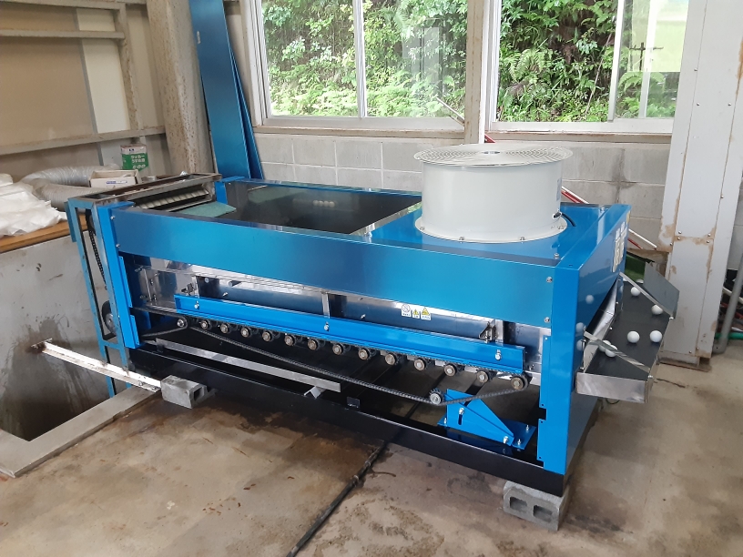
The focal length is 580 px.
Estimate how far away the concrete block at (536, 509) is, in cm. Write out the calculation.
Opposite edges: (503, 505), (567, 505)
Actual size ≈ 23.0 cm
Size in the image = 567 − 503 = 64 px
Depth = focal length × actual size ÷ size in the image = 580 × 23.0 ÷ 64 = 208.4 cm
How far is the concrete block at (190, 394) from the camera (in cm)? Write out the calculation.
Opposite edges: (161, 379), (213, 395)
Actual size ≈ 26.8 cm
Size in the image = √((213 − 161)² + (395 − 379)²) = 54 px
Depth = focal length × actual size ÷ size in the image = 580 × 26.8 ÷ 54 = 287.9 cm
